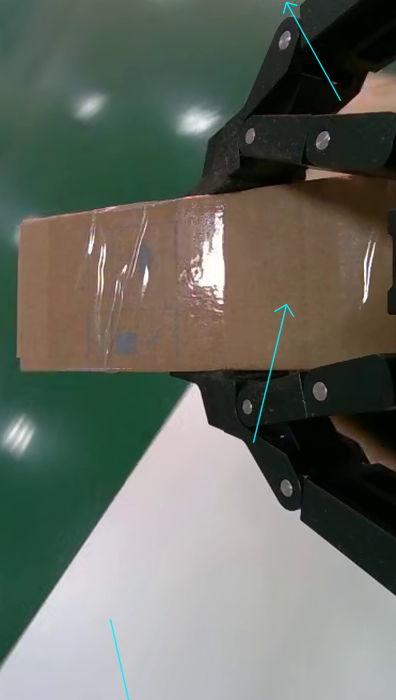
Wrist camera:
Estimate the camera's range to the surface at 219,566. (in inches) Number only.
24.2
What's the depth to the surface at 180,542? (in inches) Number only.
25.4
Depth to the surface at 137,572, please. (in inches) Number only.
26.2
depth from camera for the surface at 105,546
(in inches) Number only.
27.1
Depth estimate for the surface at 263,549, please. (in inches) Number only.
23.3
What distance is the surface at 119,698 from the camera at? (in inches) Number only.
25.7
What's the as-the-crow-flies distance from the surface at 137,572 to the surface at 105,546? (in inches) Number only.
2.3
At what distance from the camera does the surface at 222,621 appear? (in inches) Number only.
24.0
